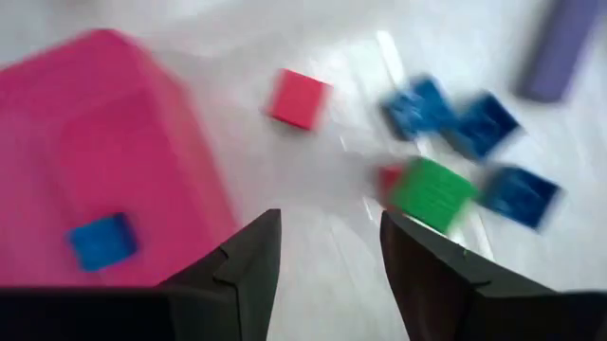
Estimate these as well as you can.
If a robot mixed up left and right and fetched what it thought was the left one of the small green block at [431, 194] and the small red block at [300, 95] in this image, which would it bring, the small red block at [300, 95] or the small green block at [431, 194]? The small green block
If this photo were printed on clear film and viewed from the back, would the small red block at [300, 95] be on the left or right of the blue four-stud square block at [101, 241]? Left
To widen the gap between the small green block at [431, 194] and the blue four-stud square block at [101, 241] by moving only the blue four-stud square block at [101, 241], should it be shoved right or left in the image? Left
